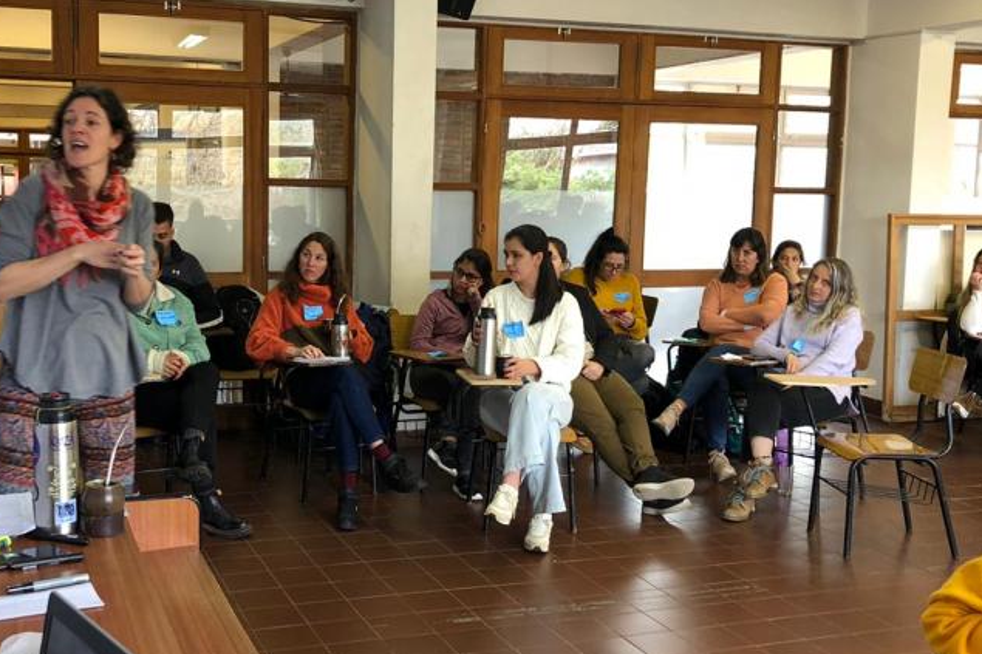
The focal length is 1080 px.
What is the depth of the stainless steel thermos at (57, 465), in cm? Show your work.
Edge pixels: (57, 393), (57, 537)
True size across the view ≈ 30.0 cm
Apparent size = 537 - 393 = 144 px
Distance from the camera = focal length * true size / apparent size = 1080 * 30.0 / 144 = 225.0 cm
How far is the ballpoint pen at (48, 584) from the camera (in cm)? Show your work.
Edge pixels: (6, 591), (90, 577)
True size across the view ≈ 15.2 cm
Apparent size = sqrt((90 - 6)^2 + (591 - 577)^2) = 85 px
Distance from the camera = focal length * true size / apparent size = 1080 * 15.2 / 85 = 193.1 cm
